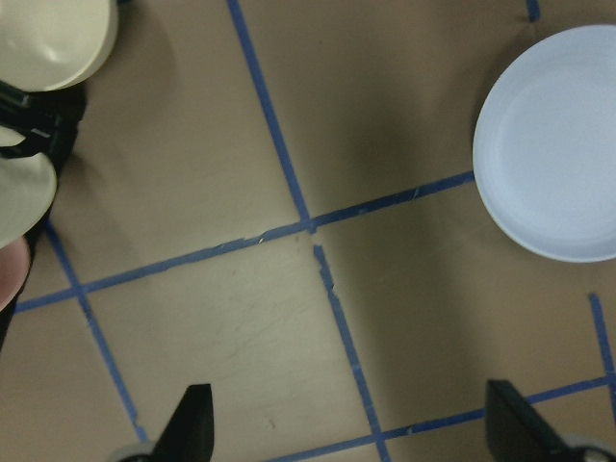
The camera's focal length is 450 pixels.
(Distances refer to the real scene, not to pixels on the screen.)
(1) How far is it from the point at [151, 273] over to the point at [346, 141]?
Solution: 230 millimetres.
(2) how far away is the point at [123, 171] from the camera in this shot
Solution: 422 millimetres.
(3) Roughly how far is the point at [545, 60] from the point at [306, 211] in the actual scene?
Solution: 244 millimetres.
(4) Figure out the depth difference between the point at [151, 273] and the closer point at [545, 60]
Solution: 64 millimetres.
